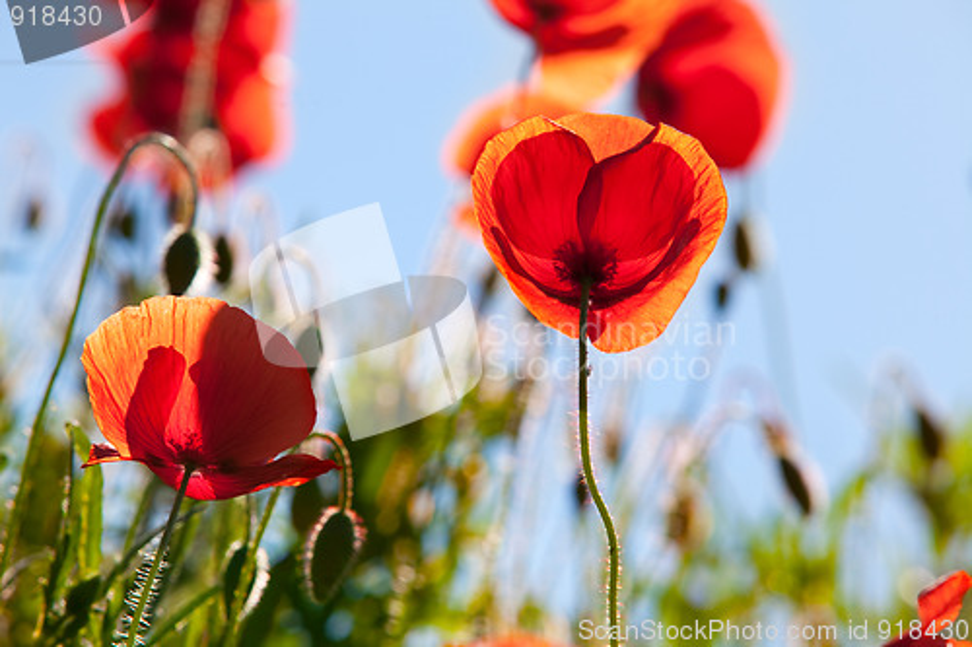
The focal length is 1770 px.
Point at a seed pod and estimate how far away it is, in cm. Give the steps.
Position in the image: (331, 552)
Edges: (313, 599), (347, 510)
Span in the image = √((347 − 313)² + (599 − 510)²) = 95 px
Physical span ≈ 2.3 cm
Distance from the camera = focal length × physical span ÷ span in the image = 1770 × 2.3 ÷ 95 = 42.9 cm
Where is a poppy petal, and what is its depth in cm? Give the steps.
Position in the image: (199, 381)
Edges: (82, 358), (315, 410)
Span in the image = √((315 − 82)² + (410 − 358)²) = 239 px
Physical span ≈ 5.2 cm
Distance from the camera = focal length × physical span ÷ span in the image = 1770 × 5.2 ÷ 239 = 38.5 cm
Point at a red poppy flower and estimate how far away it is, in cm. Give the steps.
Position in the image: (599, 220)
Edges: (477, 166), (700, 267)
Span in the image = √((700 − 477)² + (267 − 166)²) = 245 px
Physical span ≈ 5.4 cm
Distance from the camera = focal length × physical span ÷ span in the image = 1770 × 5.4 ÷ 245 = 39.0 cm
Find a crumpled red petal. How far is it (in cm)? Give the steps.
Position in the image: (243, 476)
Edges: (166, 482), (337, 467)
Span in the image = √((337 − 166)² + (482 − 467)²) = 172 px
Physical span ≈ 3.7 cm
Distance from the camera = focal length × physical span ÷ span in the image = 1770 × 3.7 ÷ 172 = 38.1 cm
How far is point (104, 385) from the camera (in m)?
0.381
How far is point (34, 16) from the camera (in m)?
0.473
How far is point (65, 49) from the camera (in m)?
0.469
